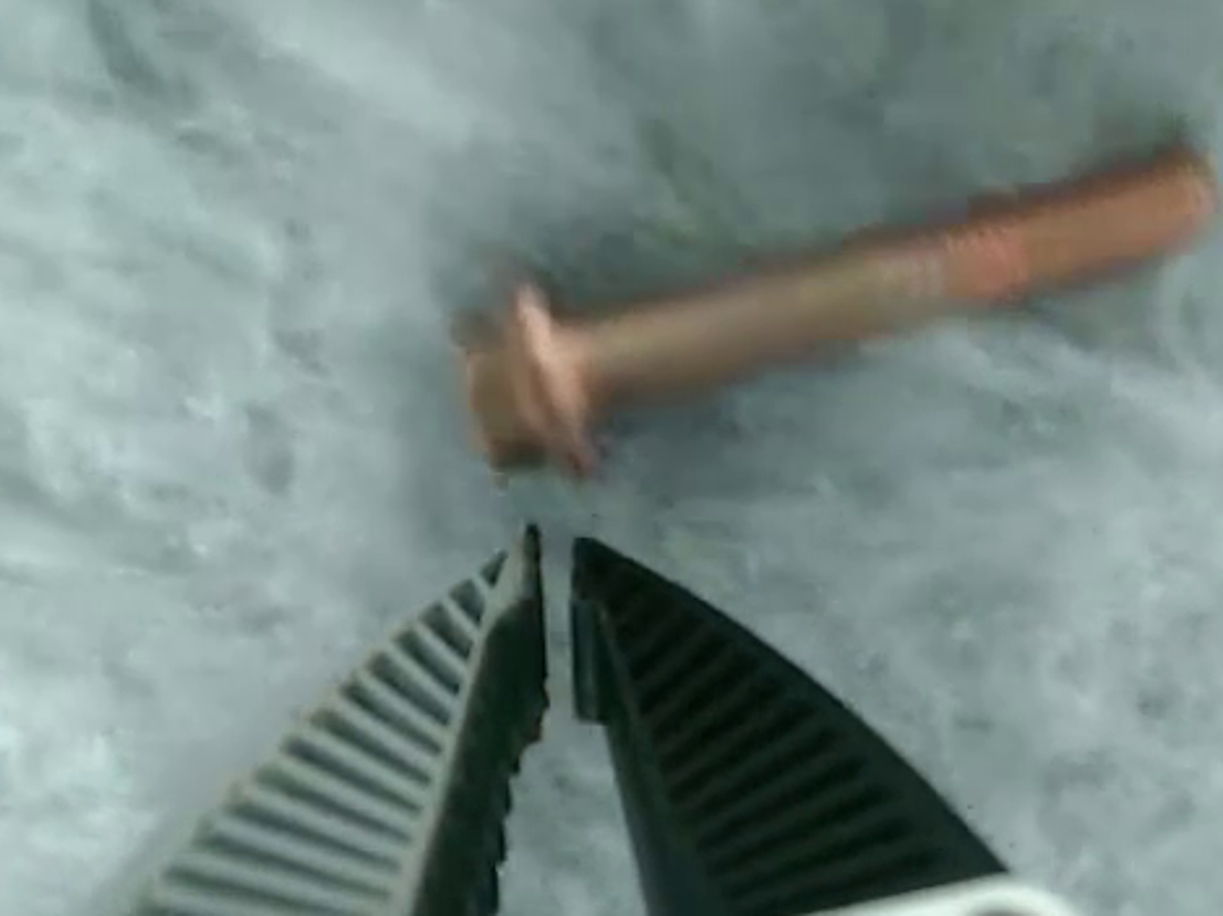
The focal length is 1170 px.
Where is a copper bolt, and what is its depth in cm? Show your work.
Position in the image: (843, 290)
Edge pixels: (467, 396), (1193, 238)
Apparent size = √((1193 − 467)² + (396 − 238)²) = 743 px
Physical size ≈ 7.8 cm
Distance = focal length × physical size / apparent size = 1170 × 7.8 / 743 = 12.3 cm
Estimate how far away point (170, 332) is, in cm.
12.4
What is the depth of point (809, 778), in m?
0.09
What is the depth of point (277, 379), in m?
0.13
